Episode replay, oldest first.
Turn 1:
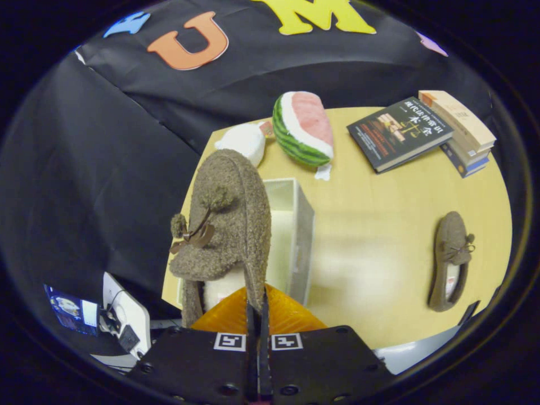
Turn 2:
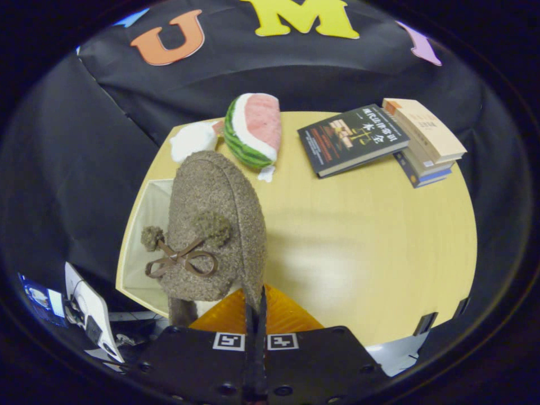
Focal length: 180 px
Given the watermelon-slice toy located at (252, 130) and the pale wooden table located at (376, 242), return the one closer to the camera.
the pale wooden table
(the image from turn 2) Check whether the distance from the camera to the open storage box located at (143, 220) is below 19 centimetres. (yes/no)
no
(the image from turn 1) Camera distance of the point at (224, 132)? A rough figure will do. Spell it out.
seventy-three centimetres
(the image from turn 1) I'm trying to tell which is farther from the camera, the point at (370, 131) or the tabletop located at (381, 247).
the point at (370, 131)
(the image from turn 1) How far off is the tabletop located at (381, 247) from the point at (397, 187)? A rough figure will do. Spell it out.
seventeen centimetres
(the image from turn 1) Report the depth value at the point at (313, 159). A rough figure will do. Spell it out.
thirty-nine centimetres
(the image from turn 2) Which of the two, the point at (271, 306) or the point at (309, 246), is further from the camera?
the point at (309, 246)
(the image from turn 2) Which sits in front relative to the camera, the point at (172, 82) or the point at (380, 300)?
the point at (380, 300)
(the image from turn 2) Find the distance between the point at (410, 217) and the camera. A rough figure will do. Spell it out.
thirty-five centimetres
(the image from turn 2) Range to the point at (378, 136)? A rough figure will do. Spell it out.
thirty-five centimetres
